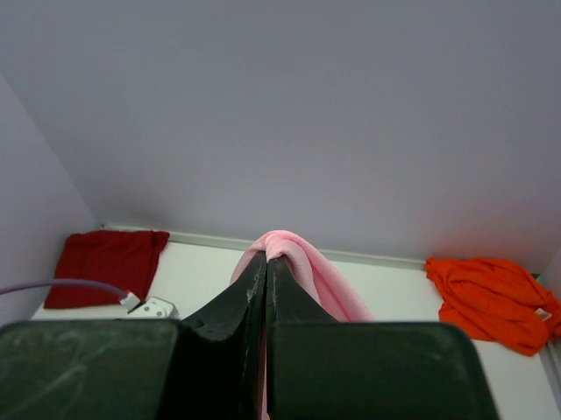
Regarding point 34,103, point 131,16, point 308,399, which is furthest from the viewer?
point 34,103

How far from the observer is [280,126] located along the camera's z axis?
67.1 centimetres

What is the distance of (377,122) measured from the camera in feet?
2.049

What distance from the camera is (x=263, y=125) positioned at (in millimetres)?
677

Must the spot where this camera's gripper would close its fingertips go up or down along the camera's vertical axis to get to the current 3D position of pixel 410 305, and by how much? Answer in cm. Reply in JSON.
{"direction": "down", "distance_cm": 18.7}

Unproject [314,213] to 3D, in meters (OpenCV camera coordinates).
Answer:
(0.075, 0.003, 0.818)

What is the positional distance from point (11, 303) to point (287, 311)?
94.8cm

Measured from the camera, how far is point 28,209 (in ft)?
2.611

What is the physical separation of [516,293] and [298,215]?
497mm

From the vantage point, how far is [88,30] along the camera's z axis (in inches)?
23.95

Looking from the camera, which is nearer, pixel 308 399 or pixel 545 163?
pixel 308 399

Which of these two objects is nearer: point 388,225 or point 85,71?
point 85,71

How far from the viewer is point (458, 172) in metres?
0.664

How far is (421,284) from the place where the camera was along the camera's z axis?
0.800m

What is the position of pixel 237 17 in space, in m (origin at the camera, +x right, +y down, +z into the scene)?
(-0.070, -0.310, 0.546)

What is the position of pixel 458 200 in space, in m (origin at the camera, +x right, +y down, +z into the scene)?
(0.364, -0.024, 0.710)

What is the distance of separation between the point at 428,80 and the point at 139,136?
588mm

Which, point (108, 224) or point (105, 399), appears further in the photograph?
point (108, 224)

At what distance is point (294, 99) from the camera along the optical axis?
2.052 feet

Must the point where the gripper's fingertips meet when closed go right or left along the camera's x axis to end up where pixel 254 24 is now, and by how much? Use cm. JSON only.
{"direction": "left", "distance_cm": 3.9}

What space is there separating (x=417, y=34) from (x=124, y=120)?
1.929 feet

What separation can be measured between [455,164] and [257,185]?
0.410 meters

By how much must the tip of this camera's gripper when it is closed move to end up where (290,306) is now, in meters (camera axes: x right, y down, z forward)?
(0.007, 0.004, -0.065)

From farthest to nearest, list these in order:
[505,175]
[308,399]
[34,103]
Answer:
[34,103]
[505,175]
[308,399]

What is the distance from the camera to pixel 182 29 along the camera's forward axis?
0.576m

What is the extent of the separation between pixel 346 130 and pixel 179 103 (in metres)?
0.330

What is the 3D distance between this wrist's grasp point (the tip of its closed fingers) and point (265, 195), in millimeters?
663
